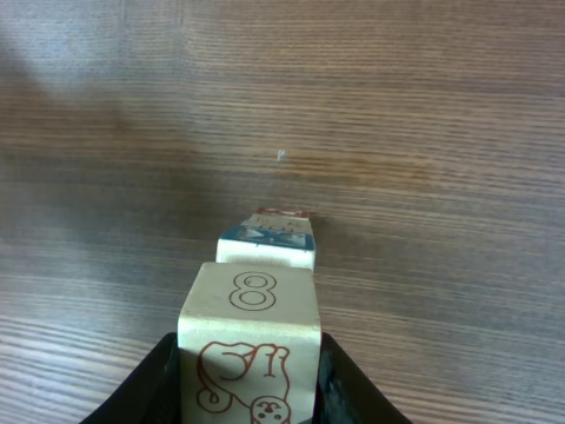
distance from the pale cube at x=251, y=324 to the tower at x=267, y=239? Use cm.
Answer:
4.8 cm
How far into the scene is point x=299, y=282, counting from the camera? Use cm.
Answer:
10.0 cm
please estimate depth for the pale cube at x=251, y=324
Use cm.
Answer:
8.2 cm
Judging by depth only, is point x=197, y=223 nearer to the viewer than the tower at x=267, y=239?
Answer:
no
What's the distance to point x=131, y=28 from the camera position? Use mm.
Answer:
226 mm
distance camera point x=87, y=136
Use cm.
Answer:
23.6 cm
